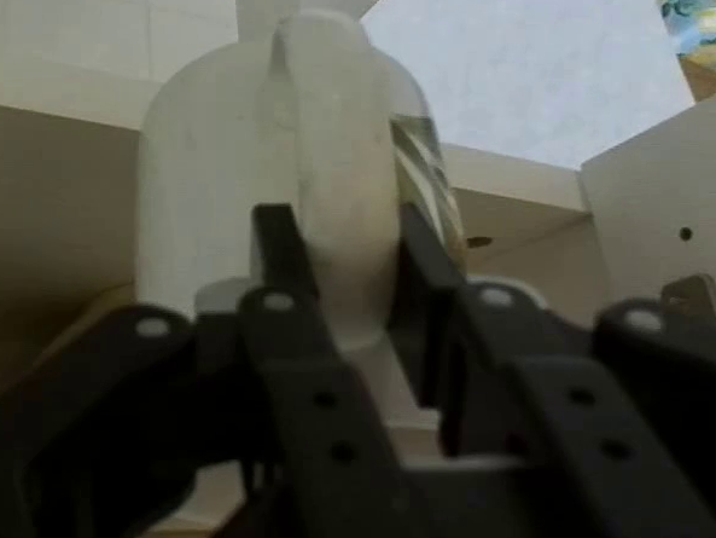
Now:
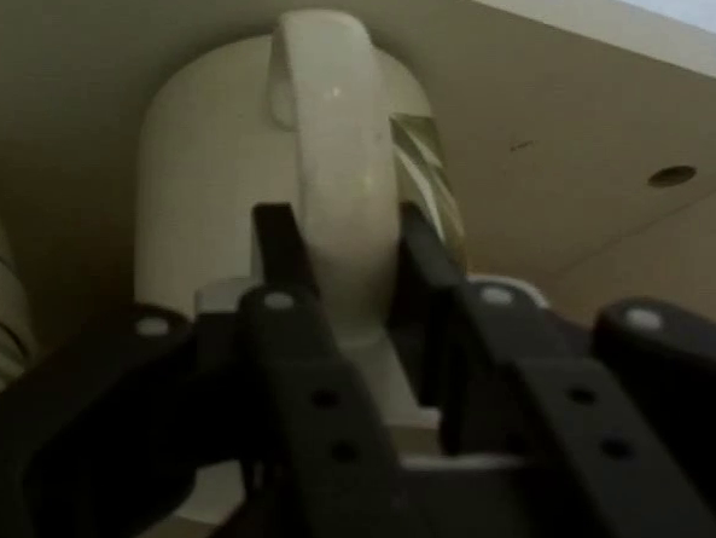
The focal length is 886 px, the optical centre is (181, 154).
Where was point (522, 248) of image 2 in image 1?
hidden
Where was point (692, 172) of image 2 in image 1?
[489, 240]
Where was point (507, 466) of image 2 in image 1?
on the gripper
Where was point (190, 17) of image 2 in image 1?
[92, 170]
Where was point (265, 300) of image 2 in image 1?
on the gripper
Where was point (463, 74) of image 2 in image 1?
hidden
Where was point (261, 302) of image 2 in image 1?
on the gripper
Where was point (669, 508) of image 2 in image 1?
on the gripper
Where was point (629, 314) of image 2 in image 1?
on the gripper
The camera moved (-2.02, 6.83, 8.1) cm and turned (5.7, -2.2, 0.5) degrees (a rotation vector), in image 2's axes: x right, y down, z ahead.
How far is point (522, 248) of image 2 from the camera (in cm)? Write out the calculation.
Same point in image 1: hidden, so can't triangulate
Depth by eye ≈ 33.7 cm
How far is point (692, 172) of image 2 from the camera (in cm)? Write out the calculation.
Same point in image 1: (489, 240)
Lens distortion: small
With the camera's turn undone = (489, 240) rotated by (-5.7, 2.2, -0.5) degrees = (534, 329)
Shift in x = 534 − 692 = -158 px
Pixels from centre = 534 − 181 = 353 px
Depth = (focal length × move right − pixels from centre × move ahead) / shift = (886 × (-2.02) − 353 × 8.1) / (-158) = (-1789.72 − 2859.3) / (-158) = -4649.02 / (-158) = 29.4 cm
